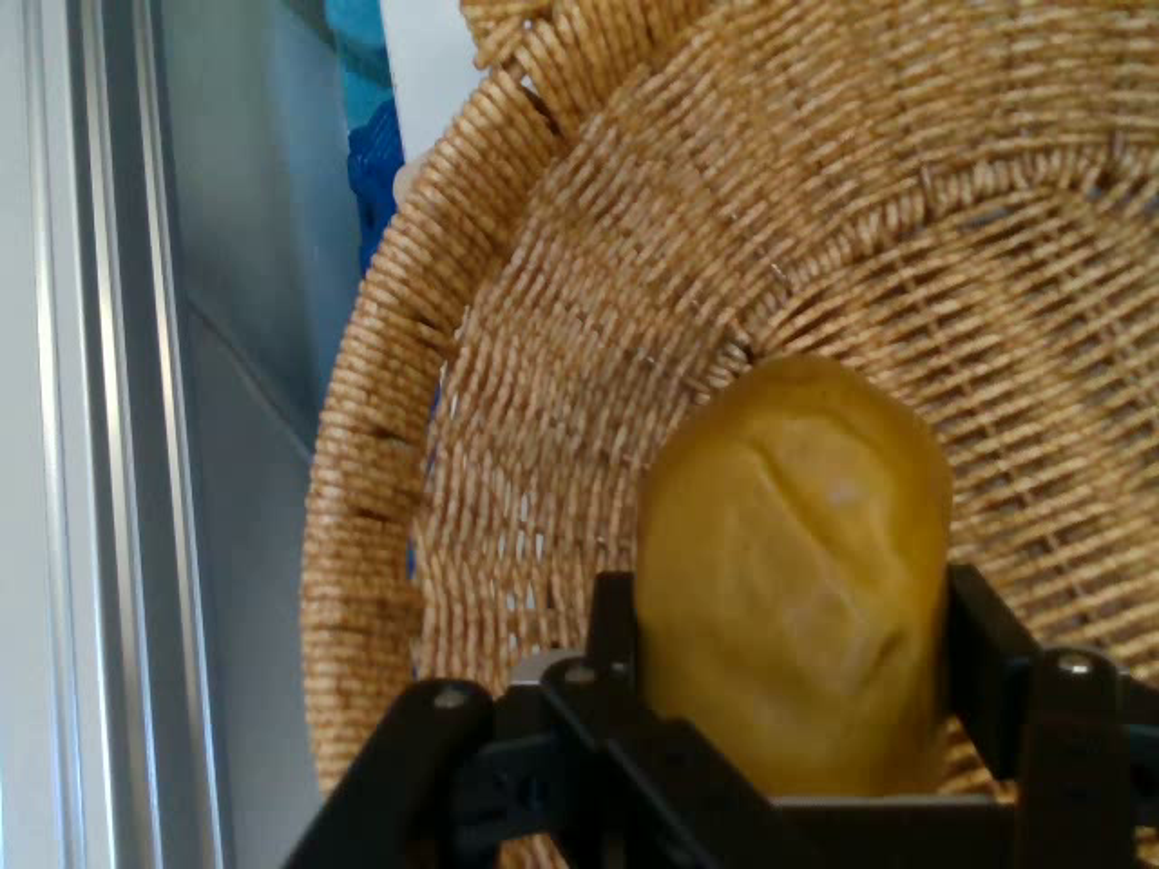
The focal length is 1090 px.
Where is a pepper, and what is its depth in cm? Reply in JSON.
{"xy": [794, 506], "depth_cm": 15.8}
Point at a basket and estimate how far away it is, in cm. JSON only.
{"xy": [681, 190], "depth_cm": 22.8}
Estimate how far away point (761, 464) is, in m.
0.162
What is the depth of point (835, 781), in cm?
15.2
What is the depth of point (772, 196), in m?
0.235
